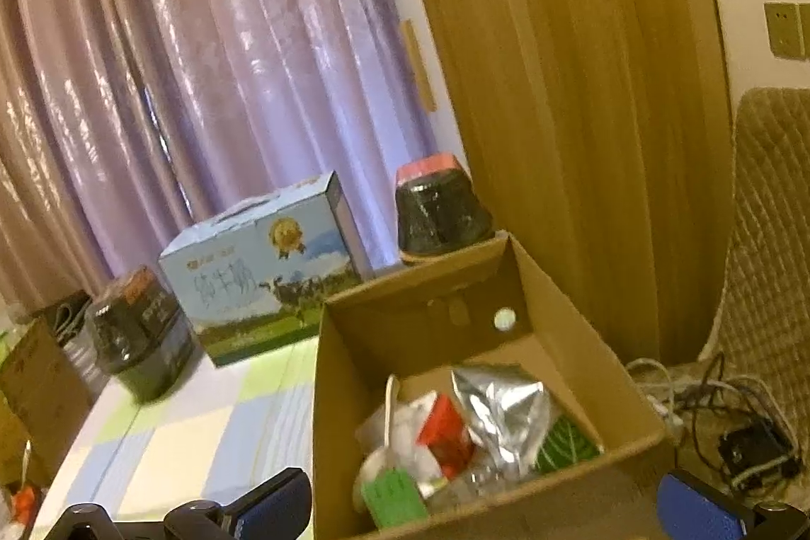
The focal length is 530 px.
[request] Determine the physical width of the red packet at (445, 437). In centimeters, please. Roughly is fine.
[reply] 3 centimeters
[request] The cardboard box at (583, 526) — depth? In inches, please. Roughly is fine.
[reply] 12 inches
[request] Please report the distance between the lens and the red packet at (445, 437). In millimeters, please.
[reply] 414 millimeters
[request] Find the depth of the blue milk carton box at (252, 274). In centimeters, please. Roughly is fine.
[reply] 69 centimeters
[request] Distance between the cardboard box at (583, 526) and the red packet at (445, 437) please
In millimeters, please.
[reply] 149 millimeters
